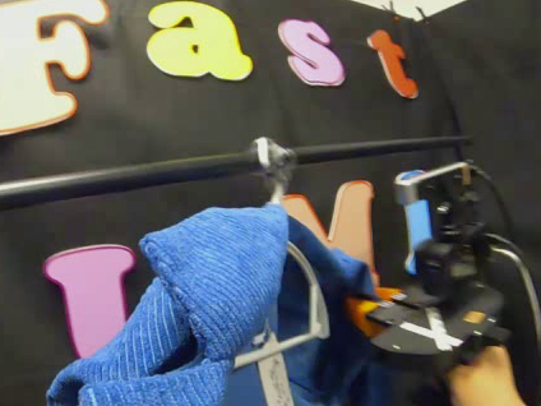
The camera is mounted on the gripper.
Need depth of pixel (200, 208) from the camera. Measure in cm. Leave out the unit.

71.3

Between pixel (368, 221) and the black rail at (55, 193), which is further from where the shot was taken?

pixel (368, 221)

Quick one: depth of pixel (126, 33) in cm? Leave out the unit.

69.6

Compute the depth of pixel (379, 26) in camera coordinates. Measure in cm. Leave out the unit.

128.8

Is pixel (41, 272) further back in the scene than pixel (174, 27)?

Nope

